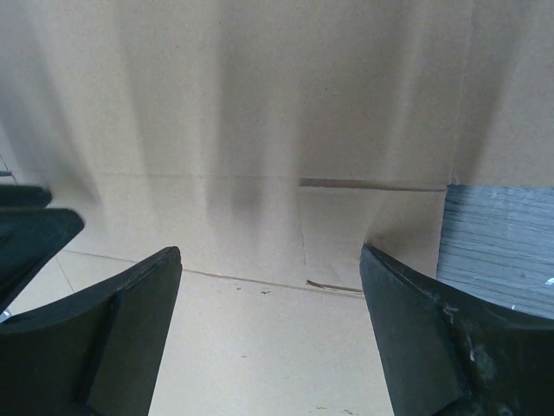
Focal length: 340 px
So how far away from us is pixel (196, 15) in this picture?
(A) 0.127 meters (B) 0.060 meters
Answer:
A
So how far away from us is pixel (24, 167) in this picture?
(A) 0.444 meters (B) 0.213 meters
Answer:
B
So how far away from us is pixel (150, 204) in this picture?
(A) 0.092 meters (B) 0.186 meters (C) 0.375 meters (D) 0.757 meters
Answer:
B
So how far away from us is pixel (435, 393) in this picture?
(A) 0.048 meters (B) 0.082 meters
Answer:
B
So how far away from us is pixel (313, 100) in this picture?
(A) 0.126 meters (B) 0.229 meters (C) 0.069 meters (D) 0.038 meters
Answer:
A
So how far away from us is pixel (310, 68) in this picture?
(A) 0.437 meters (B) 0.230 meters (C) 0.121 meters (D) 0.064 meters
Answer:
C
